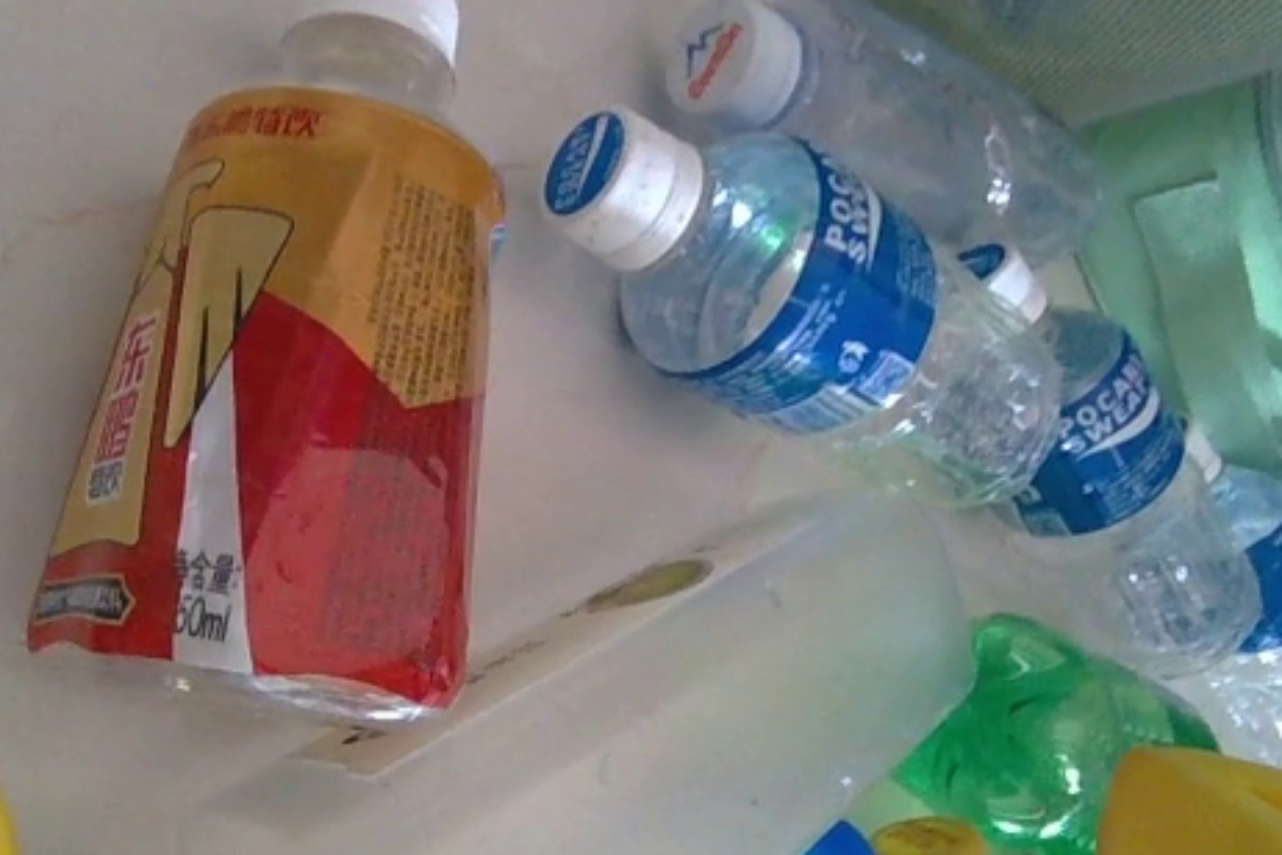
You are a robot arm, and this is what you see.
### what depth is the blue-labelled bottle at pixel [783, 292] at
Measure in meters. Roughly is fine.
0.23 m.

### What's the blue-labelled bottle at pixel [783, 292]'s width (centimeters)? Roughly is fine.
6 cm.

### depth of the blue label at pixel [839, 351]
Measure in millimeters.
243 mm.

